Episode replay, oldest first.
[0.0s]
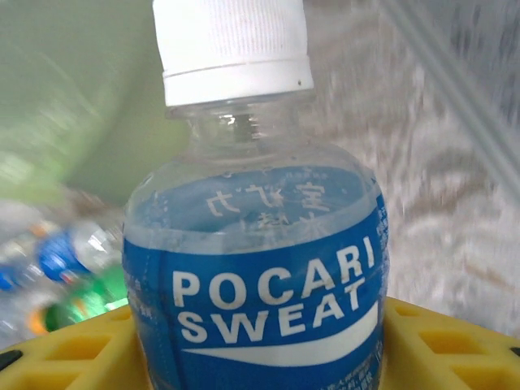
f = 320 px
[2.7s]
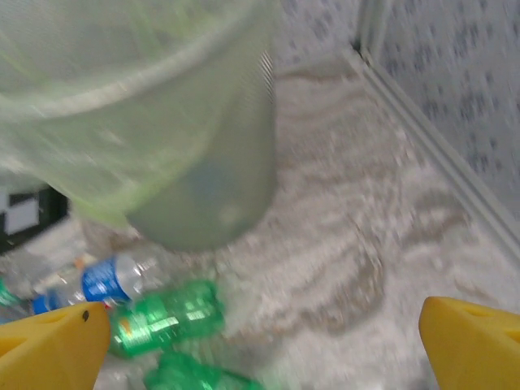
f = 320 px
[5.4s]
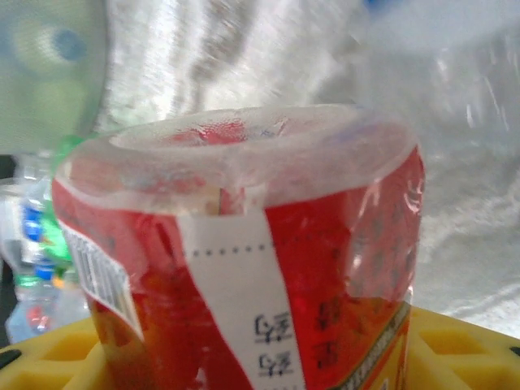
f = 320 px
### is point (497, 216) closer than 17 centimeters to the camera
yes

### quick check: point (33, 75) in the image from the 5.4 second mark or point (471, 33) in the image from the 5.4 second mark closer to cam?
point (471, 33) in the image from the 5.4 second mark

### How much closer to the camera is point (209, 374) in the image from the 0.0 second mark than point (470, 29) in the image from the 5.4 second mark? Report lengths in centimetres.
6.4 centimeters

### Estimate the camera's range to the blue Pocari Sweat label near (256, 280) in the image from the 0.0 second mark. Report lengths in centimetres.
5.7 centimeters

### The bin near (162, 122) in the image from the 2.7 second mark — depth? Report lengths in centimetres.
18.2 centimeters

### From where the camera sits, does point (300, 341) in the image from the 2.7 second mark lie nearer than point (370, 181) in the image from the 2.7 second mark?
yes

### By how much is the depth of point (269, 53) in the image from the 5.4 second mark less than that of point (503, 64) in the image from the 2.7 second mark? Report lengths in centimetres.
19.0 centimeters

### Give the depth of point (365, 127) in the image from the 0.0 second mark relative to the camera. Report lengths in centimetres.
36.3 centimeters

